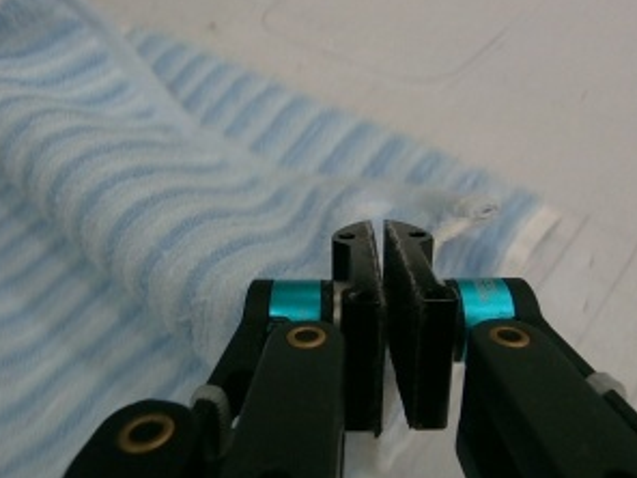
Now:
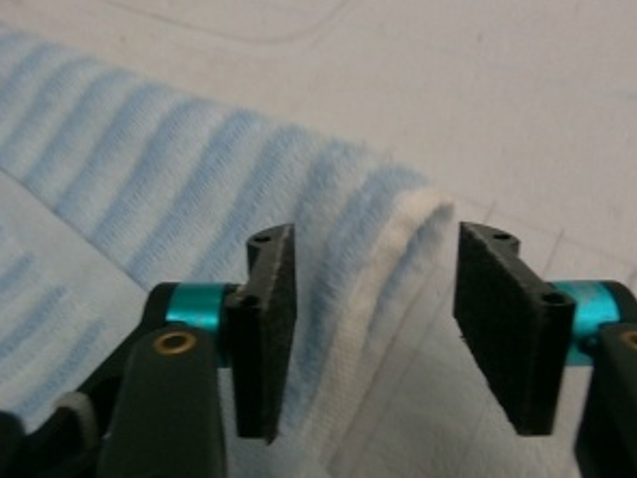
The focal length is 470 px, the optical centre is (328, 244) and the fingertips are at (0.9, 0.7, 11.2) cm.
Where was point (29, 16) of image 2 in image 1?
[226, 45]
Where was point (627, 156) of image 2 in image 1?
out of view
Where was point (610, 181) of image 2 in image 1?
out of view
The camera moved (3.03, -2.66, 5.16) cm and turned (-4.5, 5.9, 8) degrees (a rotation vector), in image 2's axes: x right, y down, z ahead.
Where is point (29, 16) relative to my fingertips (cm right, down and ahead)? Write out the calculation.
Same point in image 1: (226, 45)
Lens distortion: small
Without the rotation = (226, 45) rotated by (4.5, -5.9, -8) degrees = (138, 14)
Parallax in x = 138 - 29 = 109 px
Pixels from centre = 138 - 328 = -190 px
Depth = (focal length · move right - pixels from centre · move ahead) / parallax = (470 · 3.03 - (-190) · 5.16) / 109 = (1424.1 - (-980.4)) / 109 = 2404.5 / 109 = 22.1 cm
Right of the camera ≈ -14.3 cm
Down from the camera ≈ -10.8 cm
From the fingertips = (right, down, depth) - fingertips = (-14.3, -10.8, 22.1) - (0.9, 0.7, 11.2) = (-15.2, -11.5, 10.9) cm
Between the fingers? no
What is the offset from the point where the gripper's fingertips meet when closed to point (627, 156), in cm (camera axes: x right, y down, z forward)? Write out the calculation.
Same point in image 1: out of view, so can't triangulate
Estimated depth ≈ 13.9 cm
Right of the camera = (x - centre x) · depth / focal length = (627 - 328) · 13.9 / 470 = 8.8 cm
Down from the camera = (y - centre y) · depth / focal length = (156 - 244) · 13.9 / 470 = -2.6 cm
From the fingertips = (right, down, depth) - fingertips = (8.8, -2.6, 13.9) - (0.9, 0.7, 11.2) = (7.9, -3.3, 2.7) cm
Between the fingers? no
